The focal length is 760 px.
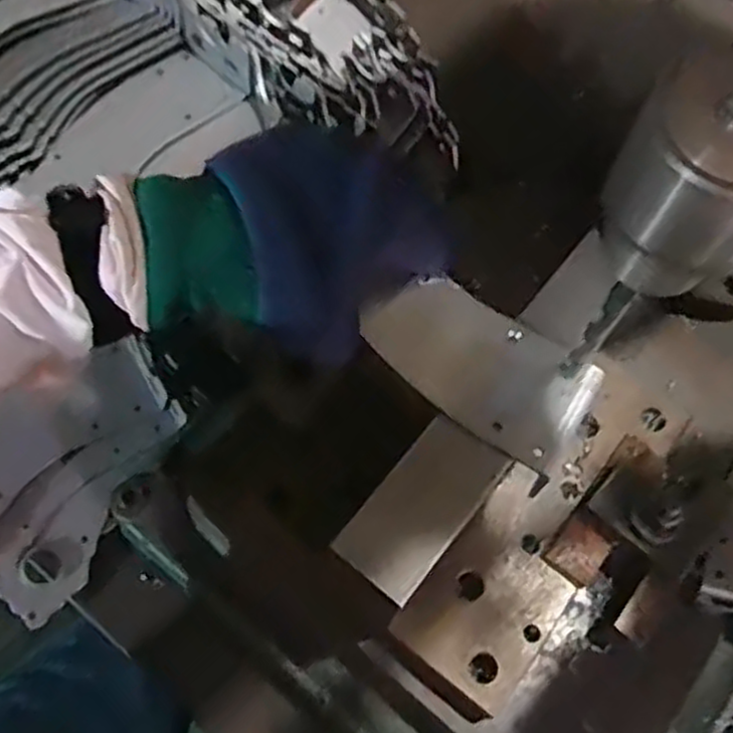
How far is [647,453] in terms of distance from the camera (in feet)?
1.449

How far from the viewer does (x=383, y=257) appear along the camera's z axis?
35.8 centimetres

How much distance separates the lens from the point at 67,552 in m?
0.480

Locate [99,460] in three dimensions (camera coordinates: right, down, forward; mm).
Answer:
(-176, 62, 502)

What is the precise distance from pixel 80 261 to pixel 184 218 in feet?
0.155

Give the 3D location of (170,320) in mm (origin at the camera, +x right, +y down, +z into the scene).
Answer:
(-87, -20, 339)

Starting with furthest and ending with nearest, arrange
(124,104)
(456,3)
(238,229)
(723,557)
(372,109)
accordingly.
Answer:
1. (456,3)
2. (372,109)
3. (124,104)
4. (723,557)
5. (238,229)

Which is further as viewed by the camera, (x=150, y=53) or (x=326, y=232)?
(x=150, y=53)

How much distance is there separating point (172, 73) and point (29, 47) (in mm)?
86

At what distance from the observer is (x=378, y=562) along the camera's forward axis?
319 millimetres

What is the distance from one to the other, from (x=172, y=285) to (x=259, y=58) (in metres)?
0.222

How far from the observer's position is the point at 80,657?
24.77 inches

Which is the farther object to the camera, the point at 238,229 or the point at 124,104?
the point at 124,104

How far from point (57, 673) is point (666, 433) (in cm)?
50.4

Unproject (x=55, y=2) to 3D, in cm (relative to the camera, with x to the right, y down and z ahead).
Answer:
(-19.3, -22.6, 48.0)

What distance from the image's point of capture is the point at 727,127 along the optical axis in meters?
0.209

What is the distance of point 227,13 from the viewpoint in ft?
1.789

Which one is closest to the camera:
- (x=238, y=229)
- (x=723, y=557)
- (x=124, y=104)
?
(x=238, y=229)

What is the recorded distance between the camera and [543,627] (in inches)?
15.81

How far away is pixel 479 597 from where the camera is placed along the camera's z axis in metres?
0.407

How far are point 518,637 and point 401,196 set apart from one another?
0.773ft

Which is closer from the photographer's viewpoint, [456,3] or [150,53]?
[150,53]

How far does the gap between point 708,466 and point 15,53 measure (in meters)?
0.481
